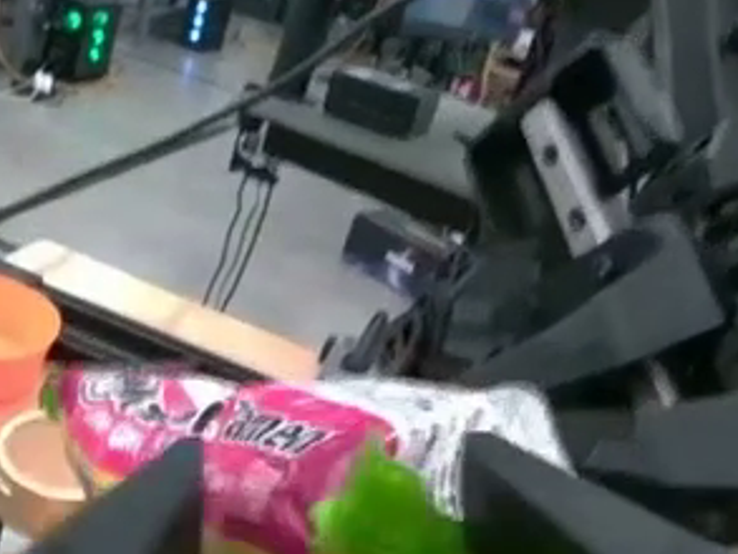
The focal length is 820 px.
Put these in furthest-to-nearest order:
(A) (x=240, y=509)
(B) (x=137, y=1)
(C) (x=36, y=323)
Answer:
(B) (x=137, y=1) → (C) (x=36, y=323) → (A) (x=240, y=509)

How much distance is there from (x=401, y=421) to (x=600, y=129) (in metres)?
0.151

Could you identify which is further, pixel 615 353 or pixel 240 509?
pixel 615 353

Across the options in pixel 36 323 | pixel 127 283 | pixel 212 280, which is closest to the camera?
pixel 36 323

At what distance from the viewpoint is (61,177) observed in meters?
3.214

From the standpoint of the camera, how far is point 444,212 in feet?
2.911

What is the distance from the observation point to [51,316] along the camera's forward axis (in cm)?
54.1

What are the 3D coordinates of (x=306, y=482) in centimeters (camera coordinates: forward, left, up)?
(9.9, 0.8, -2.5)

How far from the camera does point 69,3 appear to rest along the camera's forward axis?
14.019 ft

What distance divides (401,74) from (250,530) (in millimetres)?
920

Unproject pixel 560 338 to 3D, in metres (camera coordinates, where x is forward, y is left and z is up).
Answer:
(0.179, -0.039, -0.013)

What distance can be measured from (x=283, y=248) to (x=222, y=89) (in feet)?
7.492

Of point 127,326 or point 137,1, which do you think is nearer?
point 127,326

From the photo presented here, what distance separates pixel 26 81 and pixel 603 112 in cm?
439.6

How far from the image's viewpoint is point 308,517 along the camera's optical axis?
97 millimetres

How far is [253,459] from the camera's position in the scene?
0.333ft

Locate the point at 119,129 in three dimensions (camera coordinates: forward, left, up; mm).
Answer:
(4023, 1260, 744)

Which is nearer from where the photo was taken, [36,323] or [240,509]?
[240,509]

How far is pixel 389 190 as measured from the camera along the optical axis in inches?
35.67

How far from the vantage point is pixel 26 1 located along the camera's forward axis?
406.5 centimetres

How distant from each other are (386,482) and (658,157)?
0.152 meters

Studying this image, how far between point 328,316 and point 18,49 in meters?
2.479

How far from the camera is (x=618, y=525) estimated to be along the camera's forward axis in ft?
0.261
